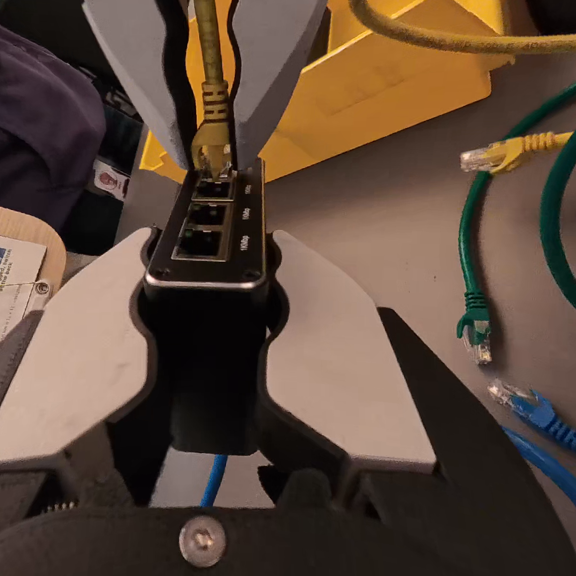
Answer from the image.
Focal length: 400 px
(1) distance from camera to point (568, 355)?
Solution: 8.8 inches or so.
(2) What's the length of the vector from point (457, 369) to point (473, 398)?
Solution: It's about 7.1 inches.
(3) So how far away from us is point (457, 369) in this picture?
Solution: 9.9 inches from the camera.
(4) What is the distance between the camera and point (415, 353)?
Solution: Looks like 3.5 inches.
